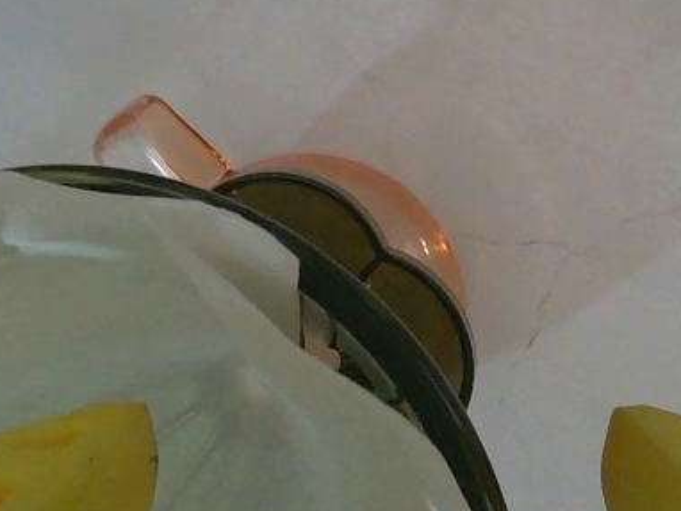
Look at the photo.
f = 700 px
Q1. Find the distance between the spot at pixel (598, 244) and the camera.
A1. 9.1 inches

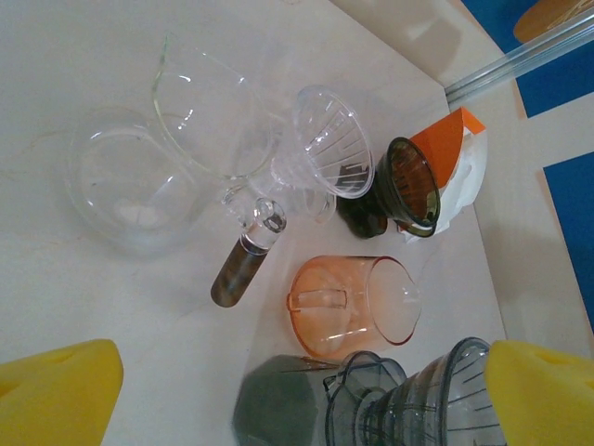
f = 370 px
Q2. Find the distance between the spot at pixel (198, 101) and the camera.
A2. 13.0 inches

